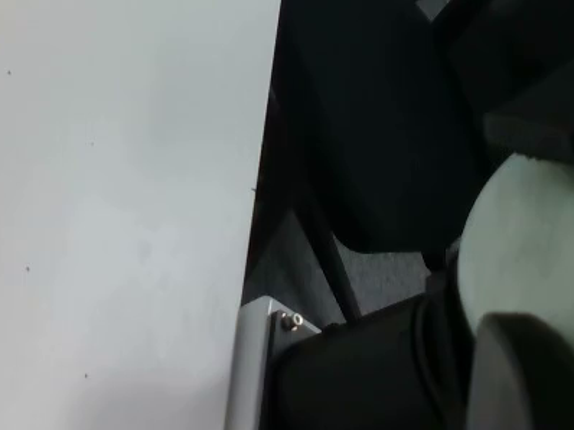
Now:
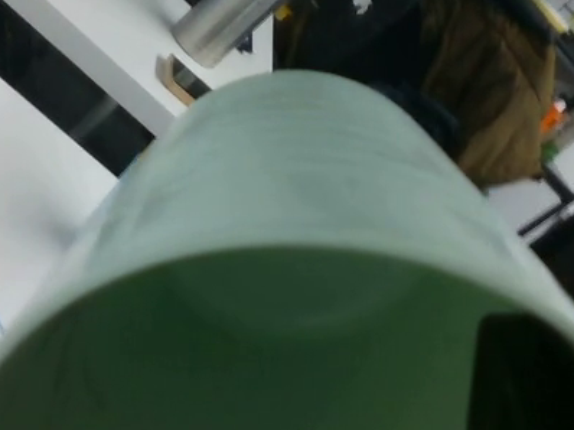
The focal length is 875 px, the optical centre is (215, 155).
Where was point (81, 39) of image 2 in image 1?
out of view
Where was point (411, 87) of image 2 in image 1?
out of view
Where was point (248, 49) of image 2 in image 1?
out of view
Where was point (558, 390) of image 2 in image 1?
on the gripper
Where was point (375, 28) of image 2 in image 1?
out of view
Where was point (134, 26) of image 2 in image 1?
out of view
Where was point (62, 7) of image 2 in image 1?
out of view
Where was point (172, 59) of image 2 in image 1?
out of view
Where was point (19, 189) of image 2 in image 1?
out of view
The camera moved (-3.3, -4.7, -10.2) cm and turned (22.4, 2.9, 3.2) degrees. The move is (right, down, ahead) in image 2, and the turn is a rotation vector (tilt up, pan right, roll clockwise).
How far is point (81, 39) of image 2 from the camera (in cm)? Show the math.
Same point in image 1: out of view, so can't triangulate
Depth ≈ 92.3 cm
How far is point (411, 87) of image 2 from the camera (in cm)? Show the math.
Same point in image 1: out of view, so can't triangulate
Depth ≈ 198.4 cm
